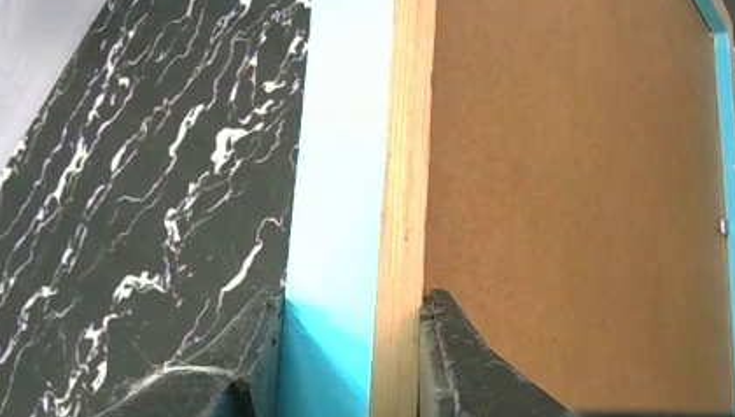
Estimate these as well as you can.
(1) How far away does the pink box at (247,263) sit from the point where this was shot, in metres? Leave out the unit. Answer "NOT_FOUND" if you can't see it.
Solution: NOT_FOUND
